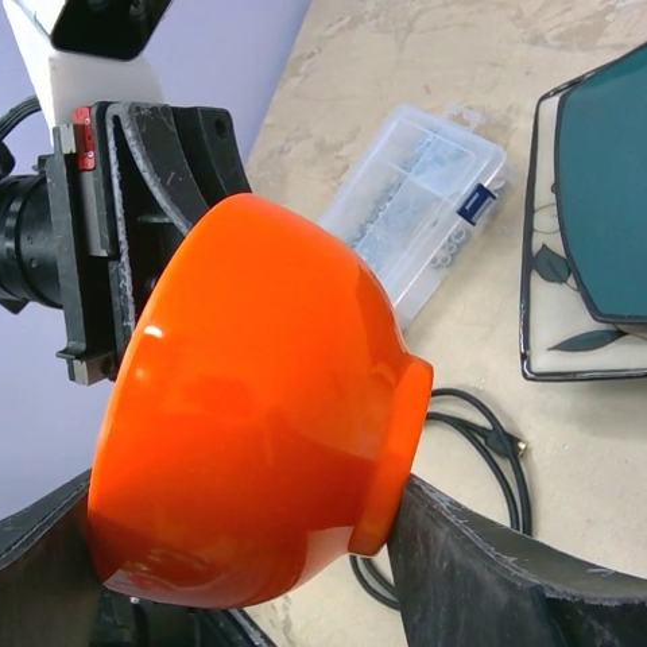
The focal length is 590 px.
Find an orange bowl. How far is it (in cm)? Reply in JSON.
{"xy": [258, 444], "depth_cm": 10.5}
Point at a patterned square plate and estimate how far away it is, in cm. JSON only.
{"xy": [578, 349], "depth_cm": 32.5}
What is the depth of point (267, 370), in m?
0.107
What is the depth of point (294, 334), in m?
0.110
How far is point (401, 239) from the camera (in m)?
0.460
